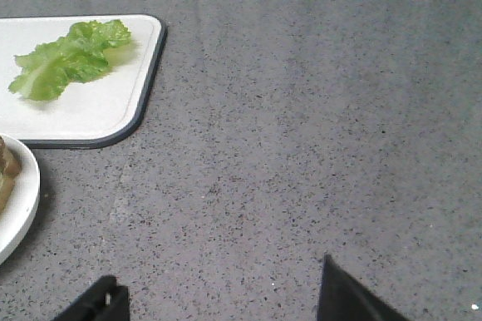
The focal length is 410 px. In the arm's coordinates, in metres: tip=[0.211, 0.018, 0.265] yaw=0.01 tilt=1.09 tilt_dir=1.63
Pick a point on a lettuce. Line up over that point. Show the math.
Lettuce: pixel (72, 58)
Spot straight below the gripper: below the image
Offset right in the image ~ -0.171 m
Offset up in the image ~ 0.360 m
Image right, in the arm's axes = (cos(yaw), sin(yaw)) = (cos(0.01), sin(0.01)) = (1.000, 0.010)
Image up, in the arm's axes = (-sin(yaw), cos(yaw)) = (-0.010, 1.000)
Move = offset right * image right + offset up * image up = -0.171 * (1.000, 0.010) + 0.360 * (-0.010, 1.000) = (-0.175, 0.358) m
Target = tip + move = (0.211, 0.018) + (-0.175, 0.358) = (0.036, 0.376) m
Length of the move = sqrt((-0.175)**2 + 0.358**2) = 0.398 m
Lined up before the move (within 0.02 m)? 0.398 >= 0.02, so no
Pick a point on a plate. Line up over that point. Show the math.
Plate: pixel (13, 224)
Spot straight below the gripper: below the image
Offset right in the image ~ -0.180 m
Offset up in the image ~ 0.148 m
Image right, in the arm's axes = (cos(yaw), sin(yaw)) = (cos(0.01), sin(0.01)) = (1.000, 0.010)
Image up, in the arm's axes = (-sin(yaw), cos(yaw)) = (-0.010, 1.000)
Move = offset right * image right + offset up * image up = -0.180 * (1.000, 0.010) + 0.148 * (-0.010, 1.000) = (-0.181, 0.146) m
Target = tip + move = (0.211, 0.018) + (-0.181, 0.146) = (0.030, 0.164) m
Length of the move = sqrt((-0.181)**2 + 0.146**2) = 0.233 m
Lined up before the move (within 0.02 m)? 0.233 >= 0.02, so no
